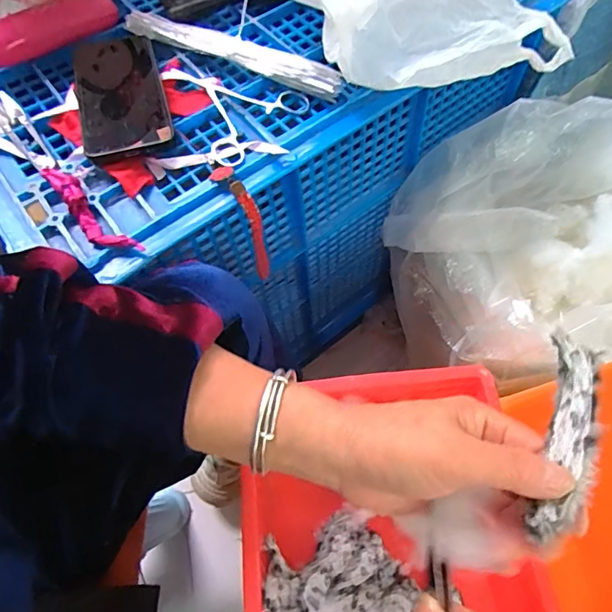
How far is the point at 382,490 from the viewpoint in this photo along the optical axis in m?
0.257

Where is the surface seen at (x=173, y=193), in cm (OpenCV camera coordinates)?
(-11.8, -10.2, 43.5)

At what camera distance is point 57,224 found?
41.0cm

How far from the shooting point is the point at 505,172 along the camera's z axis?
535 millimetres

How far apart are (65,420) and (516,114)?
51.6 centimetres

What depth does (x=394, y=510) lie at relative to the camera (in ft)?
0.898

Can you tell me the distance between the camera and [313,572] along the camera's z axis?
16.90 inches

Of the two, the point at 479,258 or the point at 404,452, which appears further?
the point at 479,258

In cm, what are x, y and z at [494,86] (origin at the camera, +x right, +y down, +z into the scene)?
(24.3, -28.3, 59.5)

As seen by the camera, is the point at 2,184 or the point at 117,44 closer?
the point at 2,184

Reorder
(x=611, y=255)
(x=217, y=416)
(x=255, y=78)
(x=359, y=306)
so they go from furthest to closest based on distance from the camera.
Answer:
(x=359, y=306), (x=611, y=255), (x=255, y=78), (x=217, y=416)

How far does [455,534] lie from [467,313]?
37.1cm

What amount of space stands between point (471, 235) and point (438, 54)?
0.652ft

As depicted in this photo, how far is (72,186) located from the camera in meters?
0.409

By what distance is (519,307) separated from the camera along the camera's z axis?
0.527 metres

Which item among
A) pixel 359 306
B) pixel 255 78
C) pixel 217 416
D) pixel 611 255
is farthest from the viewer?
pixel 359 306

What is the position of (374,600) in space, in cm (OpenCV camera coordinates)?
(6.1, 26.0, 41.9)

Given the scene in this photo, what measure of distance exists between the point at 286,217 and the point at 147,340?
0.258m

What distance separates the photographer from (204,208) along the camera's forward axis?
0.421 metres

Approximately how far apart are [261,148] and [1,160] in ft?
0.782

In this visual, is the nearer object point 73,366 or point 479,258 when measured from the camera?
point 73,366

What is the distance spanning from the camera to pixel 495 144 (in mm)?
518

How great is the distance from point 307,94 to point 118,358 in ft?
1.026
